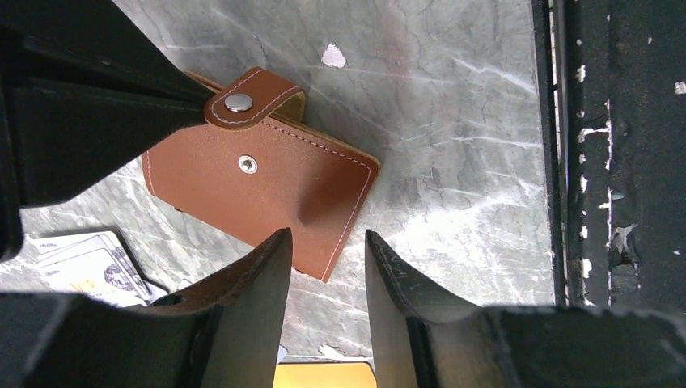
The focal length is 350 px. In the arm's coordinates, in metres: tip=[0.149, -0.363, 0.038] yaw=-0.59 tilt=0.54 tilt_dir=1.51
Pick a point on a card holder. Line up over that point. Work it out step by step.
Card holder: at (259, 182)
Spot straight below the gripper: (329, 234)
Offset right in the picture ≈ -0.029 m
Offset up in the picture ≈ 0.023 m
Picture right, in the arm's axes = (cos(yaw), sin(yaw)) = (cos(-0.59), sin(-0.59)) = (0.831, -0.556)
Picture up, in the arm's axes = (-sin(yaw), cos(yaw)) = (0.556, 0.831)
Move = offset right × picture right + offset up × picture up = -0.029 × (0.831, -0.556) + 0.023 × (0.556, 0.831) = (-0.011, 0.035) m
Goal = tip + move = (0.149, -0.363) + (-0.011, 0.035) = (0.138, -0.328) m
Length of the move = √((-0.011)² + 0.035²) = 0.037 m
Lined up to begin with (within 0.02 m)? 0.037 ≥ 0.02, so no
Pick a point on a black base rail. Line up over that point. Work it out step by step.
Black base rail: at (624, 162)
Spot straight below the gripper: (329, 234)
Offset right in the picture ≈ 0.107 m
Offset up in the picture ≈ 0.037 m
Picture right, in the arm's axes = (cos(yaw), sin(yaw)) = (cos(-0.59), sin(-0.59)) = (0.831, -0.556)
Picture up, in the arm's axes = (-sin(yaw), cos(yaw)) = (0.556, 0.831)
Move = offset right × picture right + offset up × picture up = 0.107 × (0.831, -0.556) + 0.037 × (0.556, 0.831) = (0.109, -0.029) m
Goal = tip + move = (0.149, -0.363) + (0.109, -0.029) = (0.258, -0.392) m
Length of the move = √(0.109² + (-0.029)²) = 0.113 m
Lined up to begin with (within 0.02 m)? 0.113 ≥ 0.02, so no
